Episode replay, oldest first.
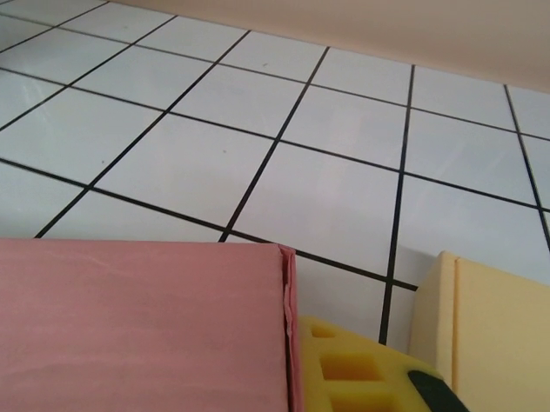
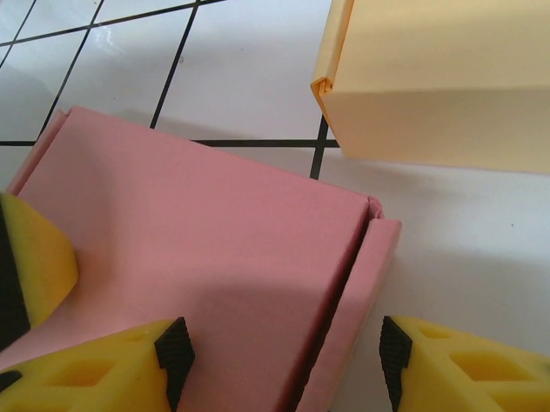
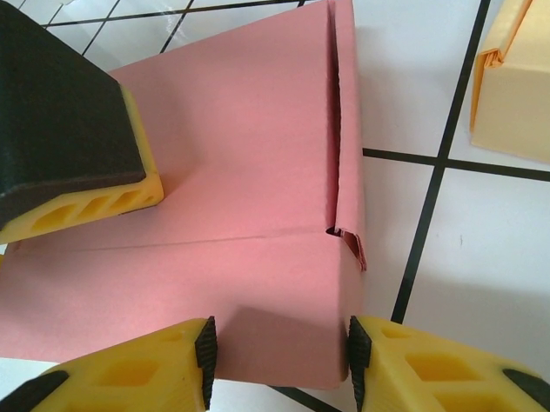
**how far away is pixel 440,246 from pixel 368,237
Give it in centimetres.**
2.6cm

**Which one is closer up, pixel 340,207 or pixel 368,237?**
pixel 340,207

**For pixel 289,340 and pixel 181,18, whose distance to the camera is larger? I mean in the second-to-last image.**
pixel 181,18

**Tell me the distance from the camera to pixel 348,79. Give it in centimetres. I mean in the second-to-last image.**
10.3cm

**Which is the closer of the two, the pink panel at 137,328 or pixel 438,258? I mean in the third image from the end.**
the pink panel at 137,328

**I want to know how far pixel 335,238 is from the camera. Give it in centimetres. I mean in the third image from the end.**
21.3cm

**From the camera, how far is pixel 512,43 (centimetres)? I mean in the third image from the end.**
37.8cm

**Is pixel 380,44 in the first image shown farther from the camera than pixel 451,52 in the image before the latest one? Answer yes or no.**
yes

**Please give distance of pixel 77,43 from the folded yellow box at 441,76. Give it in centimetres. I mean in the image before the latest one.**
26.9cm

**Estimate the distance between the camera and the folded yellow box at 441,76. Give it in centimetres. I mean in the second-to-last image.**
9.1cm

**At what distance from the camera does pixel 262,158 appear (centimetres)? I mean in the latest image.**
11.8cm

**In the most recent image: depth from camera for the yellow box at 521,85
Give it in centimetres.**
9.7cm

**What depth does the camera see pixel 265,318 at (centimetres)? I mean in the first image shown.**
7.7cm

